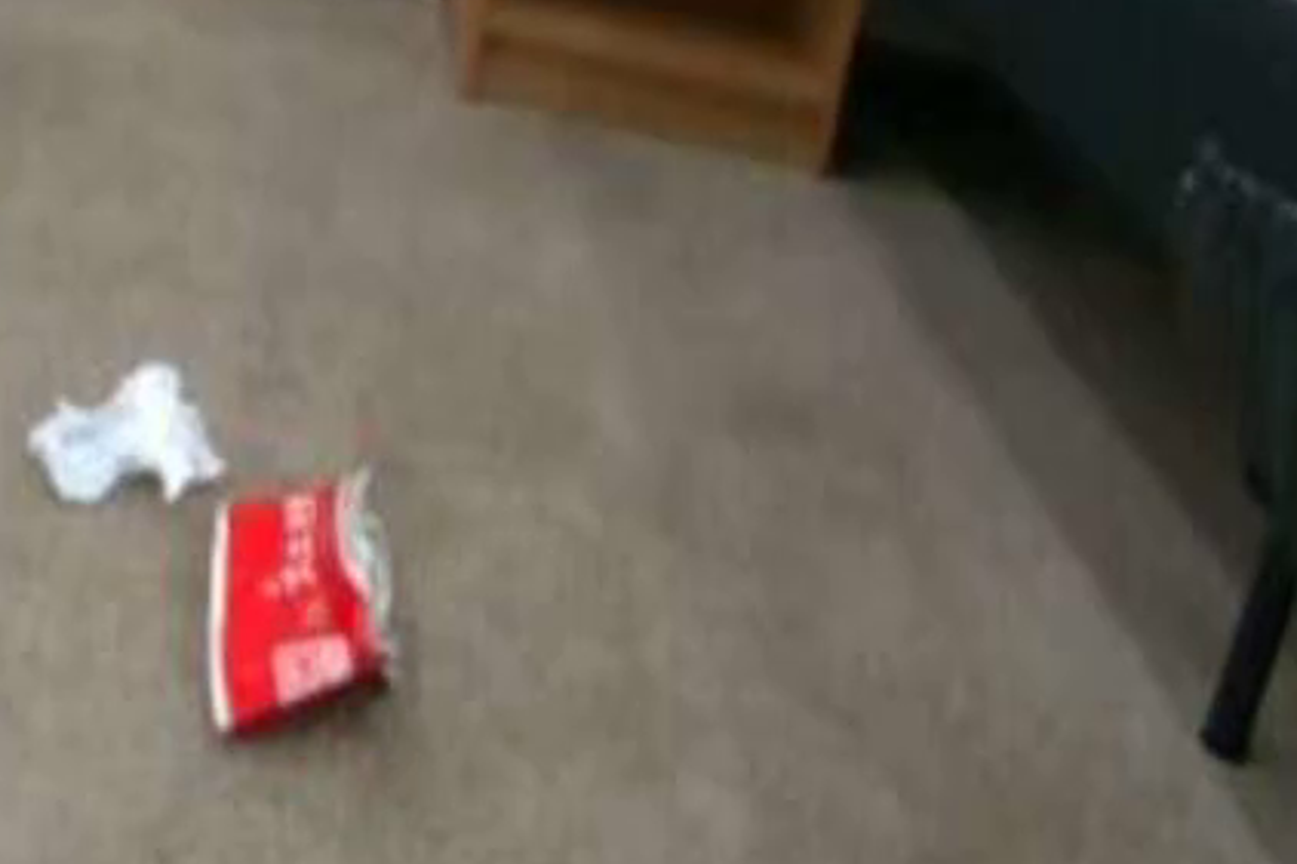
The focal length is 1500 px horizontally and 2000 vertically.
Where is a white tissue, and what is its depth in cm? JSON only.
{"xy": [142, 428], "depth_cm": 91.0}
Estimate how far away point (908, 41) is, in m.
1.696
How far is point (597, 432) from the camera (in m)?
1.070
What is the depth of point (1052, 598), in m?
1.017
